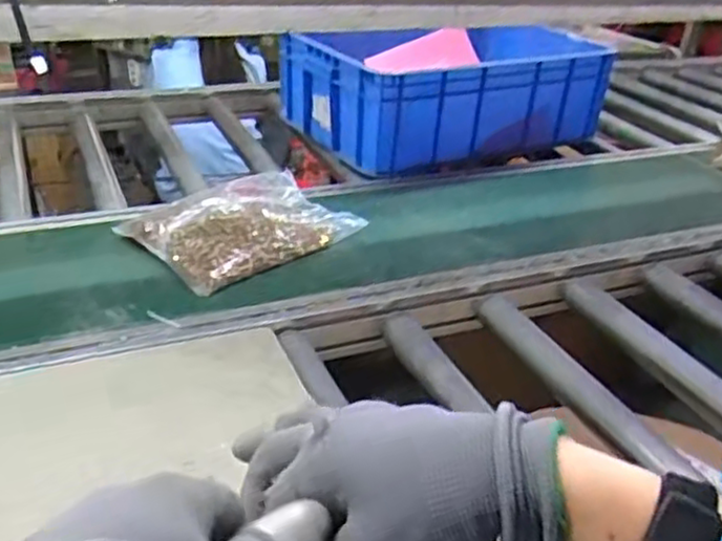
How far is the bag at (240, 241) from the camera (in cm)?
109.0
